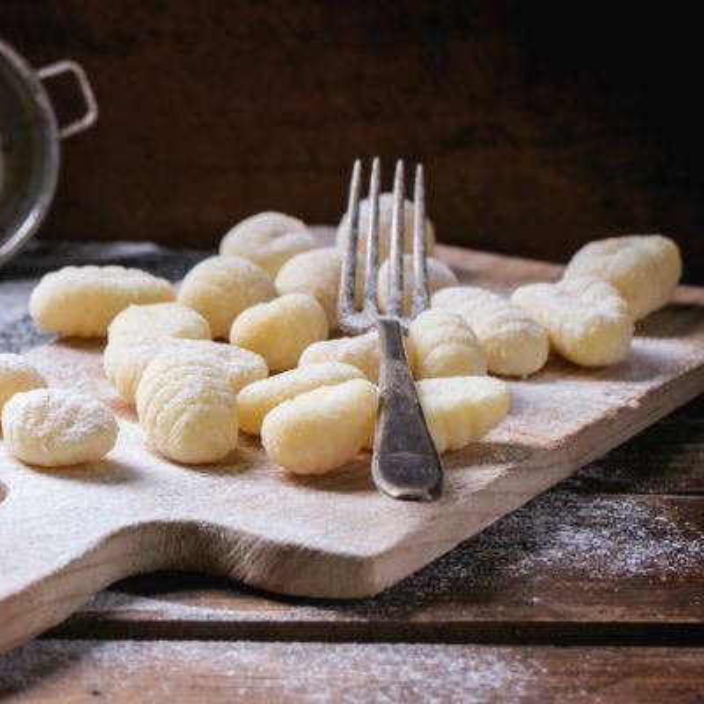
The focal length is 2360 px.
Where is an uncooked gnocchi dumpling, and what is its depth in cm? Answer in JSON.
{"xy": [148, 349], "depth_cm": 66.5}
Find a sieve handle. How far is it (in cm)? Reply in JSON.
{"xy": [85, 95], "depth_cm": 93.0}
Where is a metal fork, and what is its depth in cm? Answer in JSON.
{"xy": [398, 391], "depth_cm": 61.8}
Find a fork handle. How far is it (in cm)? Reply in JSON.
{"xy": [402, 428], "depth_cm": 60.2}
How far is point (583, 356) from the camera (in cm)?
69.3
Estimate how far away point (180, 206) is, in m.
0.953
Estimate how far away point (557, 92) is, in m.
0.917
